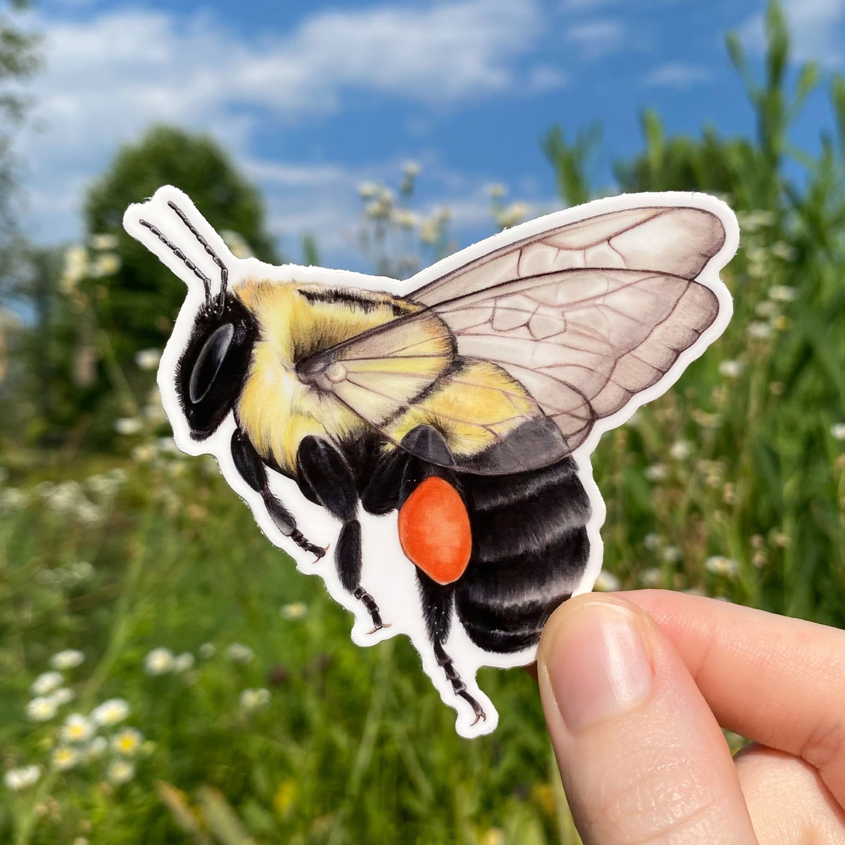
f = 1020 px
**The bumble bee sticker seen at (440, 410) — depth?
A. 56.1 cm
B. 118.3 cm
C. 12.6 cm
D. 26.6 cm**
C

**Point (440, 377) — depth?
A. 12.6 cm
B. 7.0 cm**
A

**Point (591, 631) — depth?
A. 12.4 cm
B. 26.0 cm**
A

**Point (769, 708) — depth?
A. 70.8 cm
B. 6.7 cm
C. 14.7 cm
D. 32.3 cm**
C

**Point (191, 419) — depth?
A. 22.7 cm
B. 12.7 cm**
B

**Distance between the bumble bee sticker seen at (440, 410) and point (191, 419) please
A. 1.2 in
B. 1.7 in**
A

